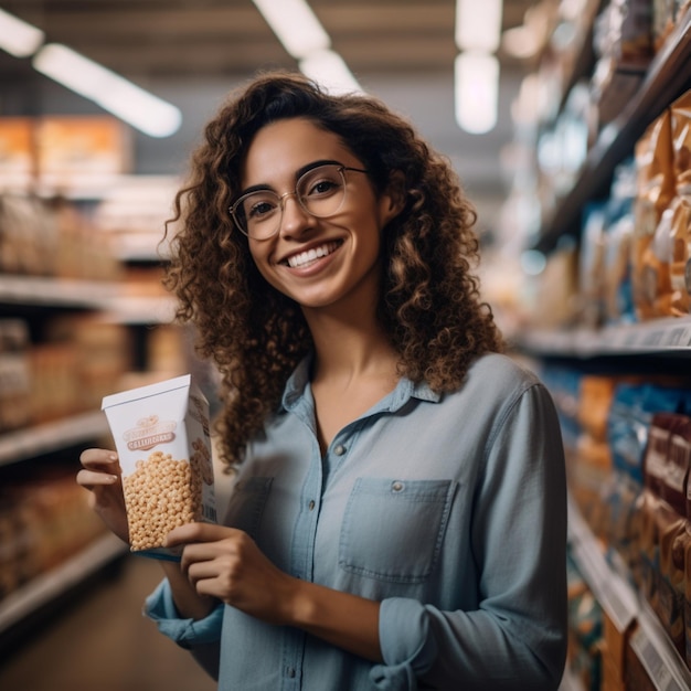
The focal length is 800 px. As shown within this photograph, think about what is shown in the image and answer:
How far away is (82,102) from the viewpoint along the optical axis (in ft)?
35.1

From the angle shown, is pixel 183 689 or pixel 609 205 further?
pixel 183 689

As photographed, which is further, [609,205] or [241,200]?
[609,205]

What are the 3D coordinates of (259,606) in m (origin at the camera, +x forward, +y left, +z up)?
(1.10, 0.12, -0.36)

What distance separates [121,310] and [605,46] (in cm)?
490

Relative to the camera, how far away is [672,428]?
151 centimetres

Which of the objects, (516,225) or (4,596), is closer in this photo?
(4,596)

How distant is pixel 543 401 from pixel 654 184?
58 cm

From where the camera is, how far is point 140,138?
11992 millimetres

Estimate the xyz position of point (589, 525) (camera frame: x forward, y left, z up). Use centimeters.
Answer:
(240, -74, -54)

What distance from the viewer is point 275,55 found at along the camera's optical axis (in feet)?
24.8

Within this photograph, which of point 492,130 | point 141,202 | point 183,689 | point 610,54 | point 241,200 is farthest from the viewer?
point 492,130

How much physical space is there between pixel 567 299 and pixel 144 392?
2.25 meters

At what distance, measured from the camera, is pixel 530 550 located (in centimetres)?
119

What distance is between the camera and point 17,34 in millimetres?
5672

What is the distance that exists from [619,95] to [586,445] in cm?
112

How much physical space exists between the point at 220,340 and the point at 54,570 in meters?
2.76

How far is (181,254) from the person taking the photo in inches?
63.3

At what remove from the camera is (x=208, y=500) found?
47.6 inches

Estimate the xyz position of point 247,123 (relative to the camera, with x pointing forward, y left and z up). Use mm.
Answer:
(1444, 176, 402)

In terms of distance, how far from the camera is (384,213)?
1.47m

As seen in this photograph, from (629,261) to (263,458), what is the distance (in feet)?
3.24

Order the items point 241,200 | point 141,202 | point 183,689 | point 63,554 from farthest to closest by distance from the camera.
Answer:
point 141,202 → point 63,554 → point 183,689 → point 241,200
